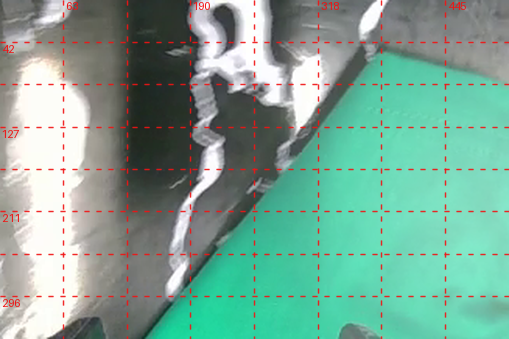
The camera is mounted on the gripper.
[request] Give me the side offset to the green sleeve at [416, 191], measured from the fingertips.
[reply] Right by 2.3 inches
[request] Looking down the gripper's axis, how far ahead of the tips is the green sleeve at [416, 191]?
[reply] 2.2 inches
